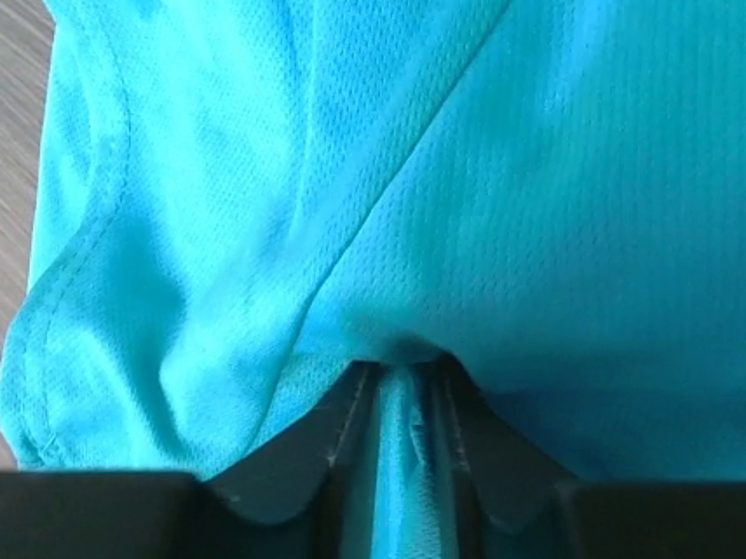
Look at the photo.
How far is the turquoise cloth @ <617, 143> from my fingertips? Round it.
7cm
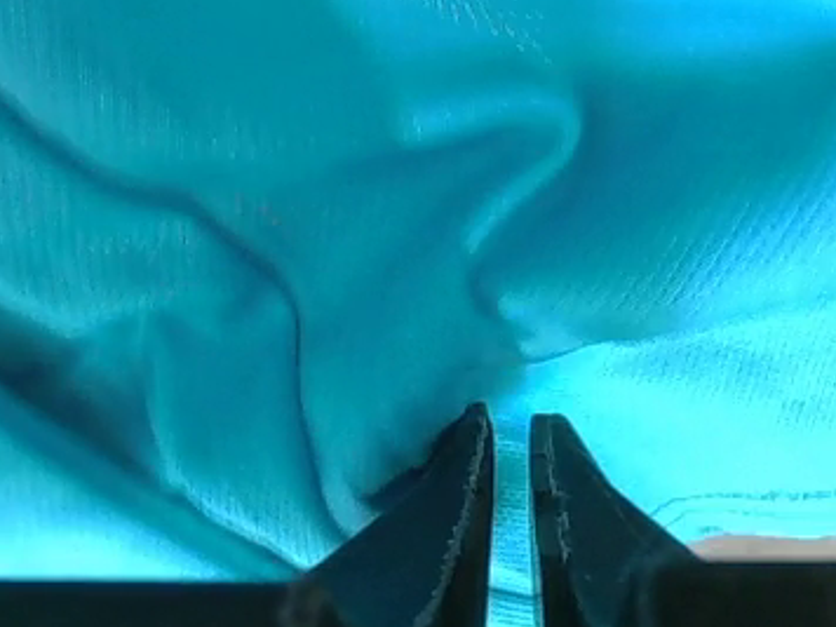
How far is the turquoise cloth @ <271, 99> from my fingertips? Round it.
7cm
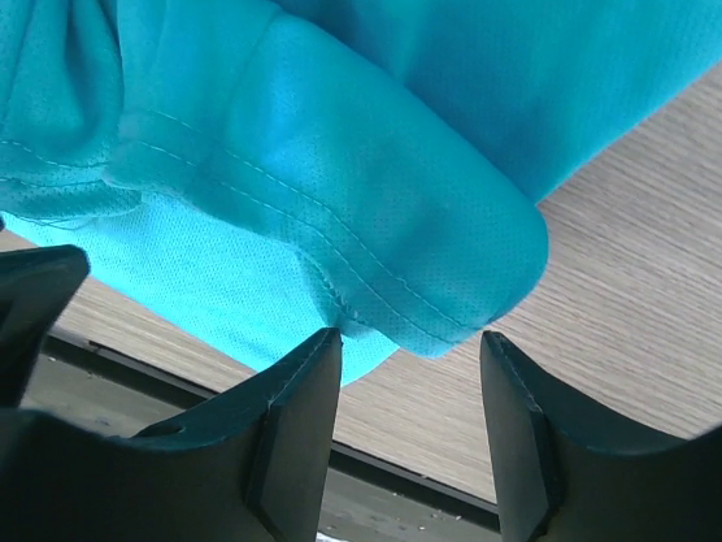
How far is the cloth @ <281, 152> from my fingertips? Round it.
6cm
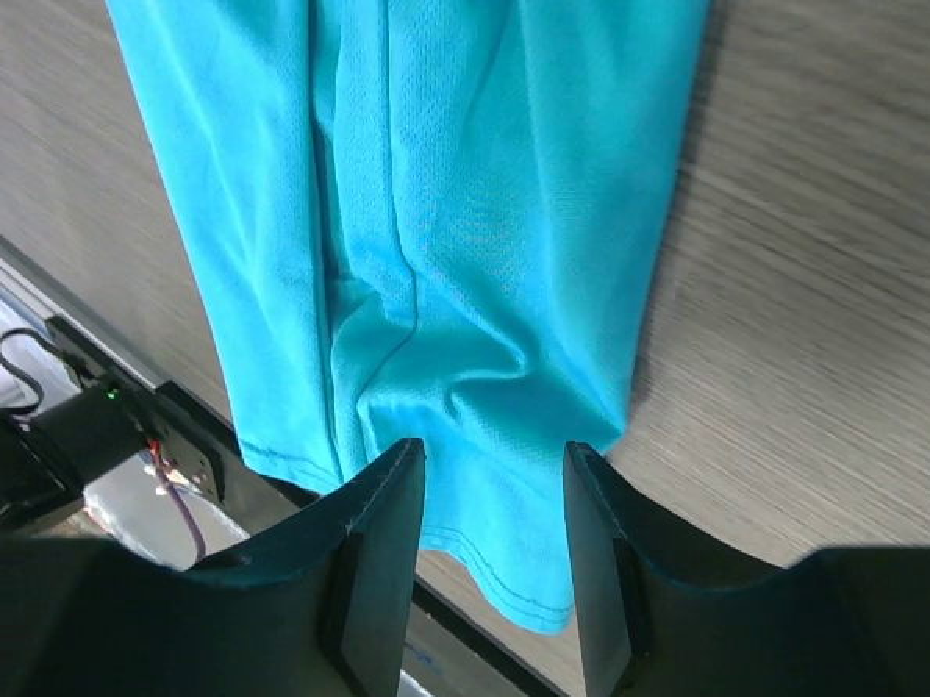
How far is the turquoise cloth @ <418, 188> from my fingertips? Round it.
8cm
